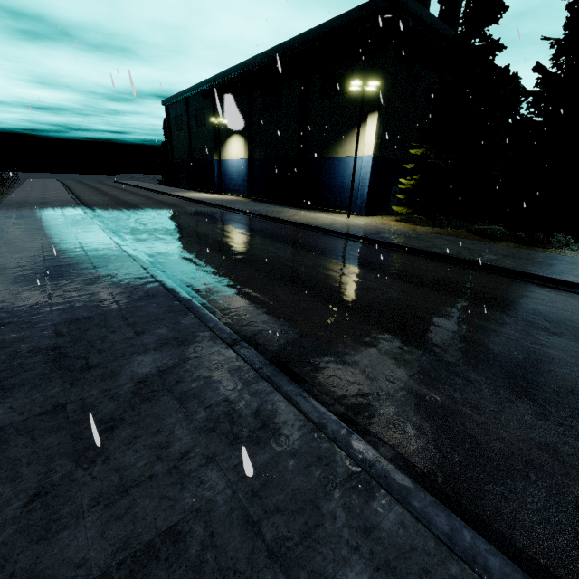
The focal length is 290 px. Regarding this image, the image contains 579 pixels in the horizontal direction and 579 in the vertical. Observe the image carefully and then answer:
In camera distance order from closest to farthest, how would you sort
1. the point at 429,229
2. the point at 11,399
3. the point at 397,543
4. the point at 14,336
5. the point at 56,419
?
the point at 397,543, the point at 56,419, the point at 11,399, the point at 14,336, the point at 429,229

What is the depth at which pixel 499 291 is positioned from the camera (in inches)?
385

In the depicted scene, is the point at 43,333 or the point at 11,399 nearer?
the point at 11,399

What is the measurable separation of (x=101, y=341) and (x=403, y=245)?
13.6m

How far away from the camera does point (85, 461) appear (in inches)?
128

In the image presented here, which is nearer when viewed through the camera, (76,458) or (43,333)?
(76,458)

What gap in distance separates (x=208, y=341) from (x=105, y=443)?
2.43 metres

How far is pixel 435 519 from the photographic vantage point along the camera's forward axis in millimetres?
2818

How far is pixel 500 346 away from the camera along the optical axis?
645 cm

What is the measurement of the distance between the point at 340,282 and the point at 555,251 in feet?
46.9

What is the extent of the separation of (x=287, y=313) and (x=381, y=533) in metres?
5.21

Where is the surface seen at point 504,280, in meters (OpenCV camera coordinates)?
(8.11, -0.32, 10.93)

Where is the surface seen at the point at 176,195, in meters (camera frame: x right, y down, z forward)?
(-15.19, -12.62, 39.03)

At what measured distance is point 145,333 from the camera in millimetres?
5852

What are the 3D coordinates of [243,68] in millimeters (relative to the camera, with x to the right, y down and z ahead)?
(-5568, -26957, 35281)

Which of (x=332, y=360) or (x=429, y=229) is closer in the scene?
(x=332, y=360)

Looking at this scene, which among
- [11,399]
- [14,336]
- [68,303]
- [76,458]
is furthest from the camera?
[68,303]

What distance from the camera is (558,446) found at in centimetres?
403

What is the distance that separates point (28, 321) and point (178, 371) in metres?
3.95

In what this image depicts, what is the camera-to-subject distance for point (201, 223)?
20.4 m

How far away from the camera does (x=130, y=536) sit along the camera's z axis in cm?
260

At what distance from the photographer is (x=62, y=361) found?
4.90 m

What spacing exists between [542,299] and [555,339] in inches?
122
